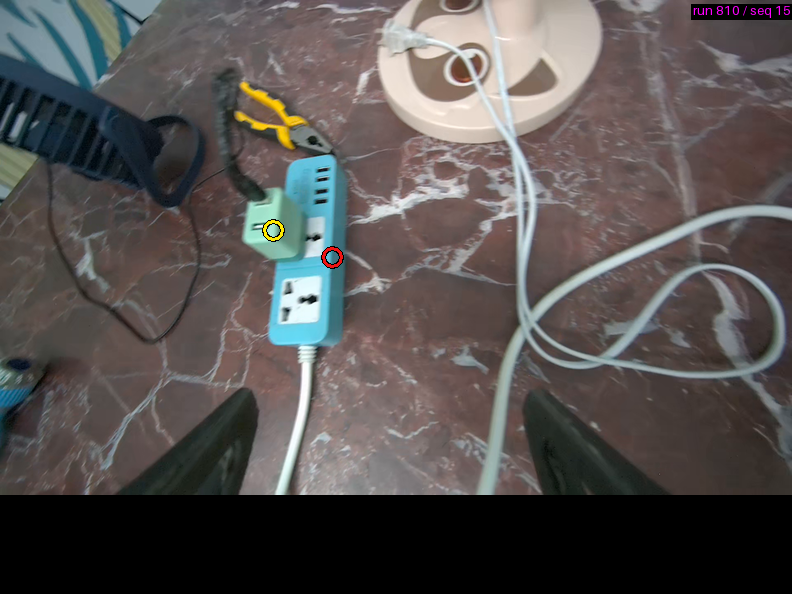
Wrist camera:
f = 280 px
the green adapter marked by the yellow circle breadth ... 0.045 metres
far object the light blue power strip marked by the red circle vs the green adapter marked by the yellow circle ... The light blue power strip
